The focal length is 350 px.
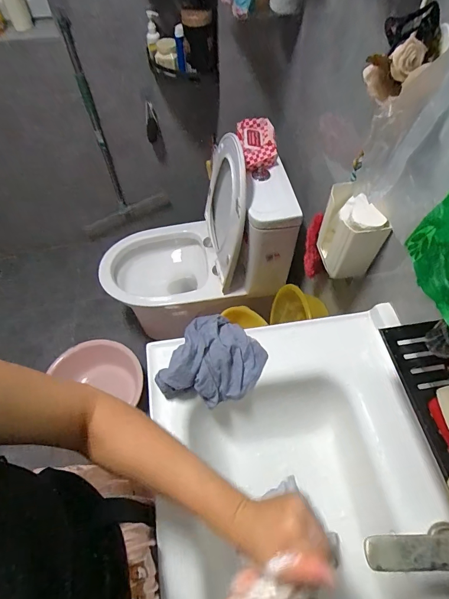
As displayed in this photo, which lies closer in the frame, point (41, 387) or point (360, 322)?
point (41, 387)

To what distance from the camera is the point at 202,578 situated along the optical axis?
0.55 meters

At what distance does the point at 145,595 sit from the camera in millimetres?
428

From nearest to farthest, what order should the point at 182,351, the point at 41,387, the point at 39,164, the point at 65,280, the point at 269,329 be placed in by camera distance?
the point at 41,387 → the point at 182,351 → the point at 269,329 → the point at 39,164 → the point at 65,280

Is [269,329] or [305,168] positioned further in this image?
[305,168]

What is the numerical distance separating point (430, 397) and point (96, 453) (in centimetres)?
45.9

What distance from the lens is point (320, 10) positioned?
2.864ft

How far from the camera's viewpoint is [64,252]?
169.5 cm

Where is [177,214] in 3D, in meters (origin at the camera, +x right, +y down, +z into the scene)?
(-0.242, -0.436, 1.801)

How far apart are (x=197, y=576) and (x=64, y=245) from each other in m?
1.52

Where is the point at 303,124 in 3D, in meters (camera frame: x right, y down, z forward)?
(0.280, -0.623, 1.244)

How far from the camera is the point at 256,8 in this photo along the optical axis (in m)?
0.93

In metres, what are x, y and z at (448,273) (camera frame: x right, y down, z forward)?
(0.222, -0.025, 0.347)

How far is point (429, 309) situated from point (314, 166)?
2.752 feet

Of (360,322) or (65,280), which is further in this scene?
(65,280)

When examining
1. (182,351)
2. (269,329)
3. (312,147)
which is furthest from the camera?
(312,147)

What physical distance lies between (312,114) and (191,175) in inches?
25.49

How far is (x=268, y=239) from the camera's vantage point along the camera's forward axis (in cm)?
102.2

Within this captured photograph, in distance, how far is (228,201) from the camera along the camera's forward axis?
115.4 cm

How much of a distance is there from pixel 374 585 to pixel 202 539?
0.33 m

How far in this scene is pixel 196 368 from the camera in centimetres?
62.8

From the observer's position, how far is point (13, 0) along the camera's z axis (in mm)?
1059

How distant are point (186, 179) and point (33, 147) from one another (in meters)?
0.64
